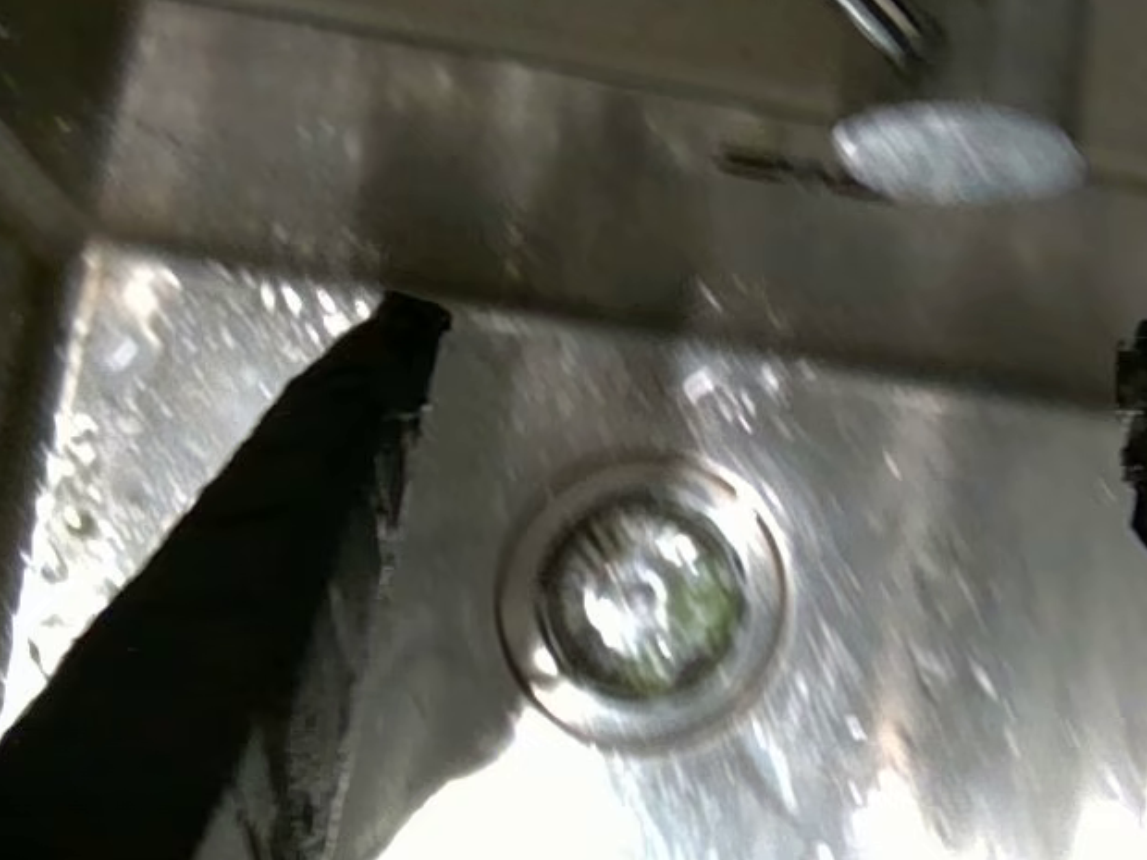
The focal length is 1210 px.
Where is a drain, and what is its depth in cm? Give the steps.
Pixel: (641, 590)
Endpoints: (500, 626), (783, 579)
Size in the image = √((783 − 500)² + (626 − 579)²) = 287 px
Physical size ≈ 12.0 cm
Depth = focal length × physical size / size in the image = 1210 × 12.0 / 287 = 50.6 cm
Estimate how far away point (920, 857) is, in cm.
50.6
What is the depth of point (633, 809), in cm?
49.4
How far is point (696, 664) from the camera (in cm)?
50.4
